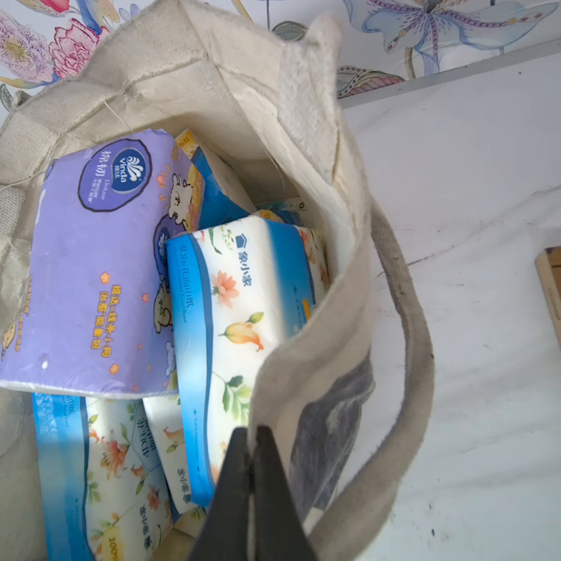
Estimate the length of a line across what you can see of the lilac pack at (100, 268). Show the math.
Actual span ≈ 13.1 cm
Opposite edges: (80, 395), (121, 137)
Apparent span = √((121 − 80)² + (395 − 137)²) = 261 px
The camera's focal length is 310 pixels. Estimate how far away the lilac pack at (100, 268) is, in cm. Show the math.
Depth = focal length × actual span / apparent span = 310 × 13.1 / 261 = 15.6 cm
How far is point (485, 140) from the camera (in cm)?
34.1
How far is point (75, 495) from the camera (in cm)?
18.8
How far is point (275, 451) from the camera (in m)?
0.081
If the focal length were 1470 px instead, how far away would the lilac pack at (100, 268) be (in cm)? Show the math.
Depth = focal length × actual span / apparent span = 1470 × 13.1 / 261 = 73.8 cm
